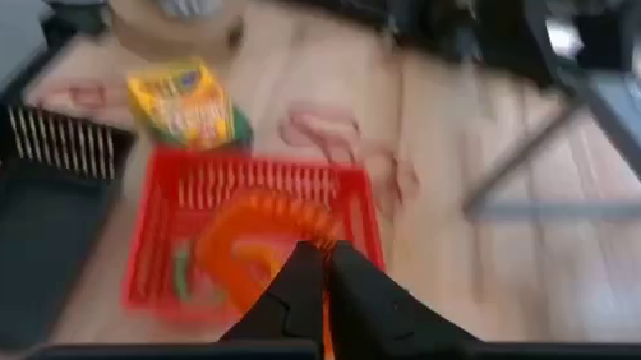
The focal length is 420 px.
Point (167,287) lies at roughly 27.0 centimeters from the camera.
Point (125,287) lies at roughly 21.2 centimeters from the camera.
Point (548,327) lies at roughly 34.2 centimeters from the camera.
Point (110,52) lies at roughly 38.8 centimeters from the camera.
